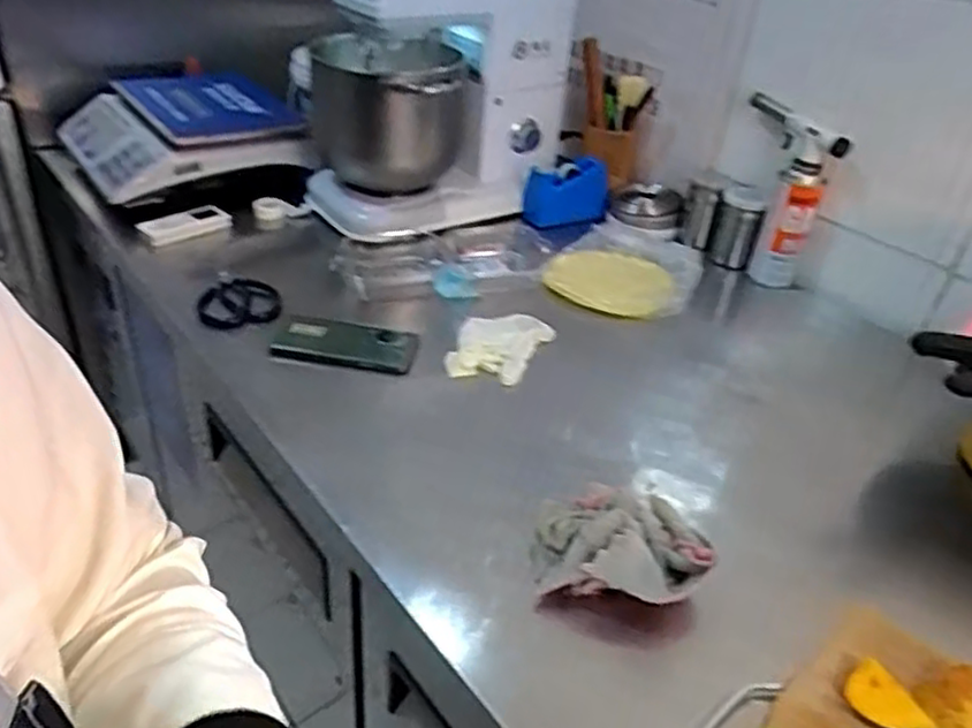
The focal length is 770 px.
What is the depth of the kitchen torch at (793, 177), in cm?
110.0
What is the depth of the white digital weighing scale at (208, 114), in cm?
124.6
